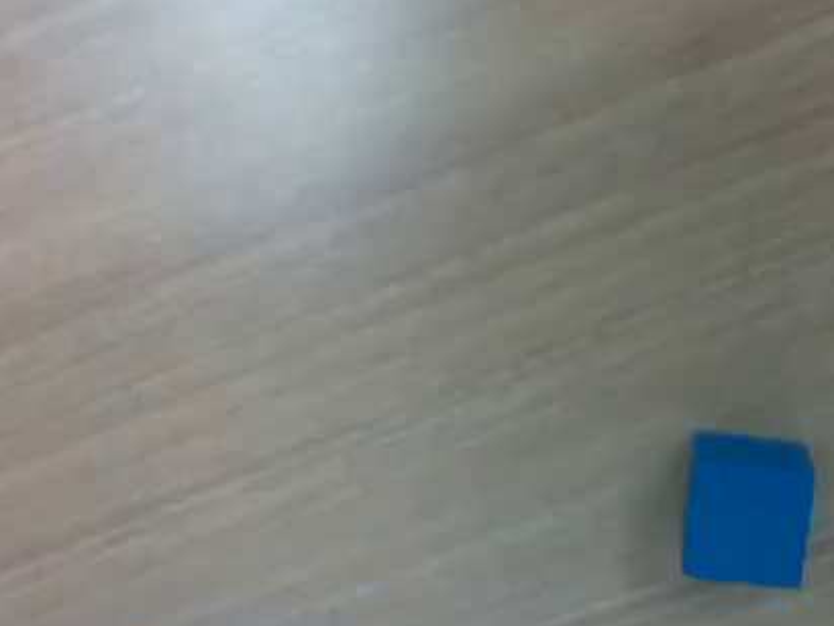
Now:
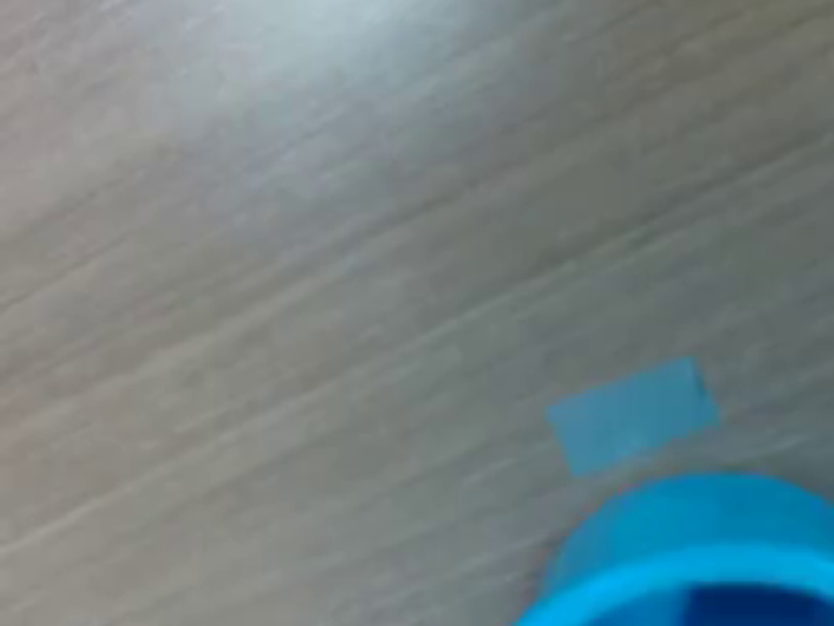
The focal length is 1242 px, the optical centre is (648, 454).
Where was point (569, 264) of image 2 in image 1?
[48, 557]
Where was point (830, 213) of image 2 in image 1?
[281, 529]
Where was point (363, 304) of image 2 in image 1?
out of view
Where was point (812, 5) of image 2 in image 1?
[254, 359]
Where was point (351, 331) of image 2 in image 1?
out of view
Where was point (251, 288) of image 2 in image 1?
out of view
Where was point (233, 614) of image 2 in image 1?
out of view
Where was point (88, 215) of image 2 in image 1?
out of view
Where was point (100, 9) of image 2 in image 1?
out of view
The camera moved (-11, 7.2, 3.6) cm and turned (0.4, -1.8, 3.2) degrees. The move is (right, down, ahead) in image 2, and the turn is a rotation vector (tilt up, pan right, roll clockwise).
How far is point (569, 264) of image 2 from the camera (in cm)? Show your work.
In image 1: (48, 557)
Lens distortion: too large to triangulate
Depth ≈ 25.6 cm
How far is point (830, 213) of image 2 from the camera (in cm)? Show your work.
In image 1: (281, 529)
Lens distortion: small
Corrected for the turn = (281, 529) rotated by (-0.4, 1.8, -3.2) degrees = (328, 556)
Parallax in x = 328 − 830 = -502 px
Pixels from centre = 328 − 648 = -320 px
Depth = (focal length × move right − pixels from centre × move ahead) / parallax = (1242 × (-11) − (-320) × 3.6) / (-502) = (-13662 − (-1152)) / (-502) = -12510 / (-502) = 24.9 cm
